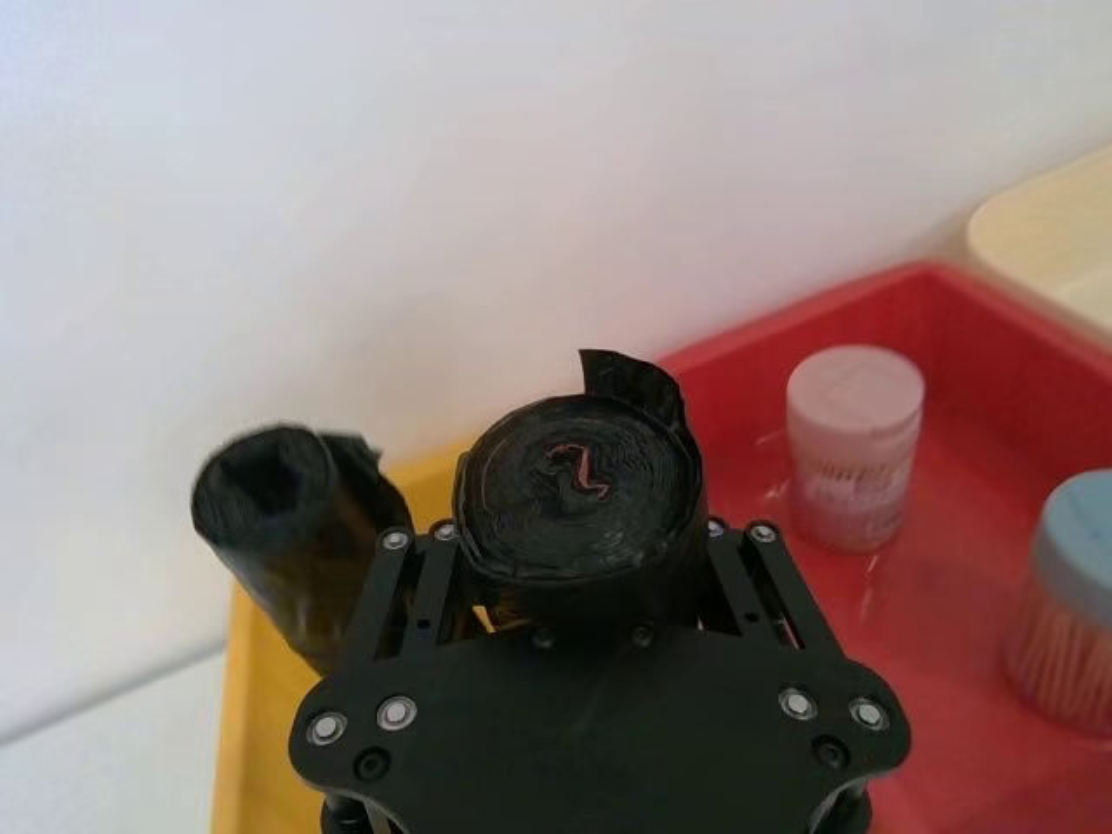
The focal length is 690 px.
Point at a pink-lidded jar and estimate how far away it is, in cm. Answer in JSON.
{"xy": [855, 395], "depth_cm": 27.6}
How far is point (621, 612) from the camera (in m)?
0.134
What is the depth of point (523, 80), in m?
0.255
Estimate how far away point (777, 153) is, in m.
0.319
